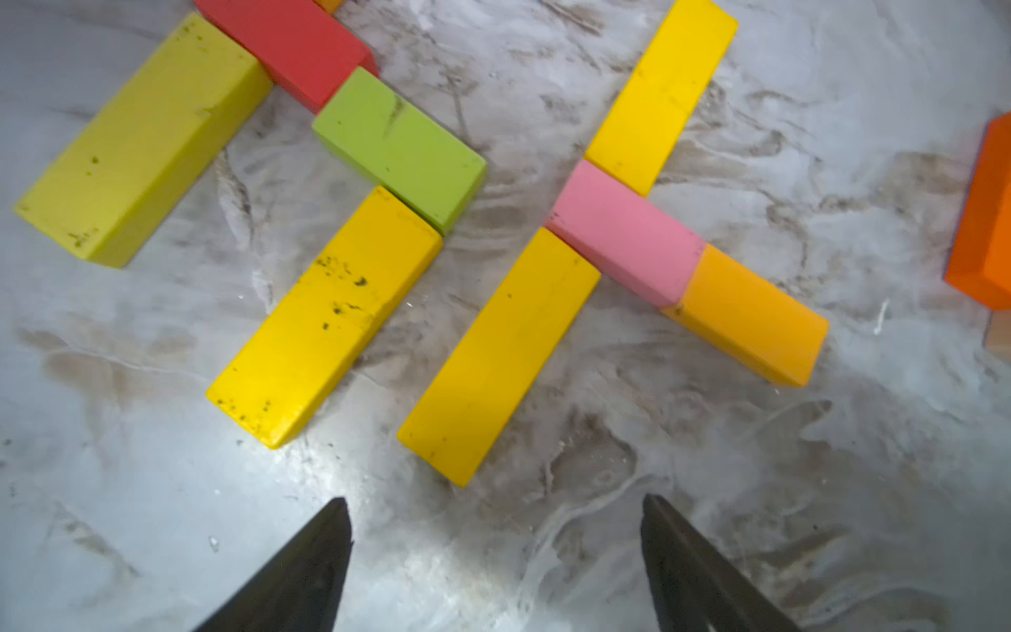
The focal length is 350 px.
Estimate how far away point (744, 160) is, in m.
0.17
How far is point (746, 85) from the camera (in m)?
0.17
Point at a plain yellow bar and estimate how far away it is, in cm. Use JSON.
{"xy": [103, 196], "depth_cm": 12.1}
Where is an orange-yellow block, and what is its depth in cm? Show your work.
Pixel: (732, 308)
Endpoints: (690, 281), (815, 362)
Apparent span = sqrt((815 - 690)^2 + (362 - 281)^2) = 149 px
True span ≈ 6.0 cm
Depth = focal length * true span / apparent span = 350 * 6.0 / 149 = 14.1 cm
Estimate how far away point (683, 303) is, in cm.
13.9
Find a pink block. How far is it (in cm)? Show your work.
Pixel: (640, 246)
Endpoints: (560, 194), (690, 278)
Apparent span = sqrt((690 - 560)^2 + (278 - 194)^2) = 155 px
True span ≈ 6.0 cm
Depth = focal length * true span / apparent span = 350 * 6.0 / 155 = 13.5 cm
